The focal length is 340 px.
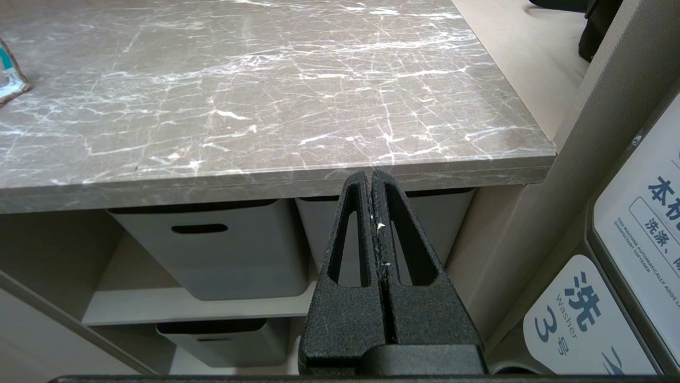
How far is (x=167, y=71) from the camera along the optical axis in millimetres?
455

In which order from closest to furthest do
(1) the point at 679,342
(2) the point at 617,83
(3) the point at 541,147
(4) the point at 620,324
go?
1. (1) the point at 679,342
2. (4) the point at 620,324
3. (2) the point at 617,83
4. (3) the point at 541,147

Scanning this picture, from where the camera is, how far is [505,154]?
0.309 metres

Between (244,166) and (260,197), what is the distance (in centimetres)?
3.4

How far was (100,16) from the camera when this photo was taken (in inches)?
24.10

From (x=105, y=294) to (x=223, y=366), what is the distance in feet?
1.308

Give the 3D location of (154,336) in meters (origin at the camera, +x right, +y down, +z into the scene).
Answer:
(-0.483, 0.381, 0.895)

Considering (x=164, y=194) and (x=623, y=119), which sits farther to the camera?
(x=164, y=194)

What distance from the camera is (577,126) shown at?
11.22 inches

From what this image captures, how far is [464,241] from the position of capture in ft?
1.738

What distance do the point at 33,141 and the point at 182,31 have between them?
28.4 cm

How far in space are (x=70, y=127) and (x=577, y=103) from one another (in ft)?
1.643

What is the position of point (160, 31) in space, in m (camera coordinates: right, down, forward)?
(-0.287, -0.258, 0.551)

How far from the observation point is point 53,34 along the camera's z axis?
22.29 inches

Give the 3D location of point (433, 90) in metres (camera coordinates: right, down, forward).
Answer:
(0.106, -0.112, 0.383)

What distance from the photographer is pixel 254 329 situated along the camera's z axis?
756 mm

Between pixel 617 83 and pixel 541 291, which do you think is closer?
pixel 617 83

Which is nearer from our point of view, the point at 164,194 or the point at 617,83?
the point at 617,83

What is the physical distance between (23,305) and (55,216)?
0.153 meters

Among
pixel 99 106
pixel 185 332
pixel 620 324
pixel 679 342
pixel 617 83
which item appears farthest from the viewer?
pixel 185 332

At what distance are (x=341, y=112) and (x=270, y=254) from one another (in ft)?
0.914

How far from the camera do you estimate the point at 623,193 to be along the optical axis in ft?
0.723

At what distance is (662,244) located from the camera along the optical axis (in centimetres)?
18.9
